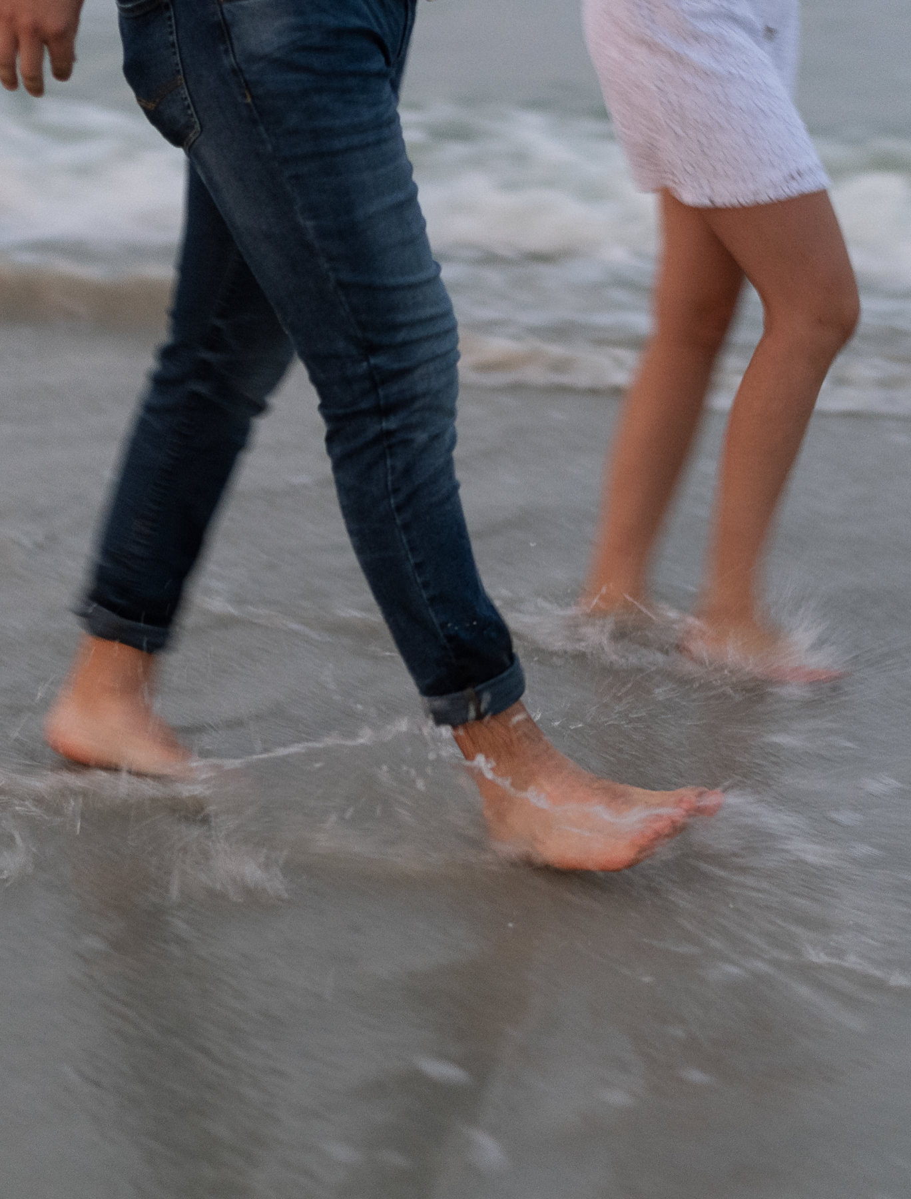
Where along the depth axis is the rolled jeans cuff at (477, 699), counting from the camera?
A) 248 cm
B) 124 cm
A

